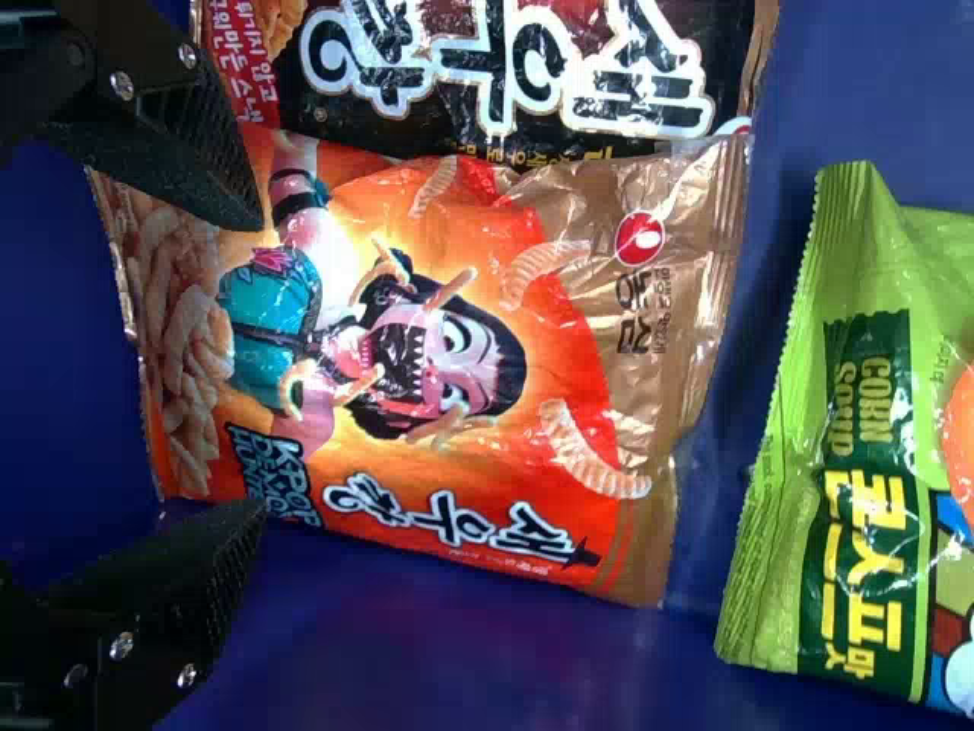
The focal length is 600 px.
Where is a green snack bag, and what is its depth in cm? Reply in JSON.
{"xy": [866, 457], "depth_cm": 17.2}
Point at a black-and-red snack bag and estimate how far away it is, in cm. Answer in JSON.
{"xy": [518, 69], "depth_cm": 18.2}
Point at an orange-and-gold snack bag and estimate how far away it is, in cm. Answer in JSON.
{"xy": [440, 367], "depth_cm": 19.0}
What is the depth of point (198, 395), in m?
0.217
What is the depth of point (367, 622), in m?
0.212
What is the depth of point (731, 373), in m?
0.219
